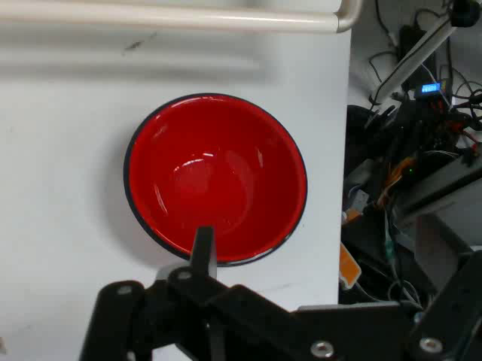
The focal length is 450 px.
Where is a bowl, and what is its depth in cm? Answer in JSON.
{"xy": [216, 178], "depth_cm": 42.7}
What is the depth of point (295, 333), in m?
0.098
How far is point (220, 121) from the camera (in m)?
0.412
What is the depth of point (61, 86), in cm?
42.7
